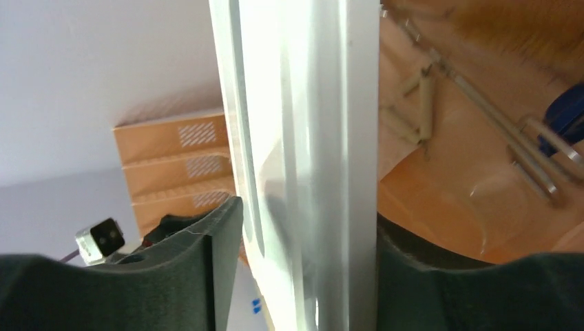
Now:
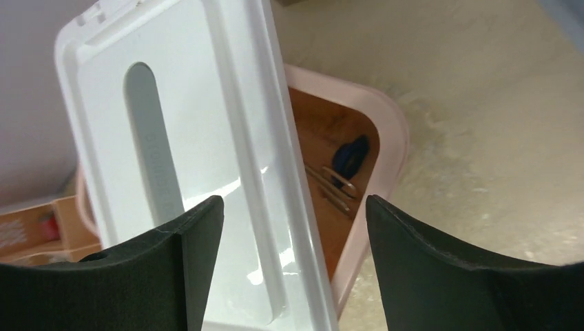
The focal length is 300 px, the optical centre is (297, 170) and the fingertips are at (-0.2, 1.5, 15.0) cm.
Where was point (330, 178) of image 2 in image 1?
[537, 138]
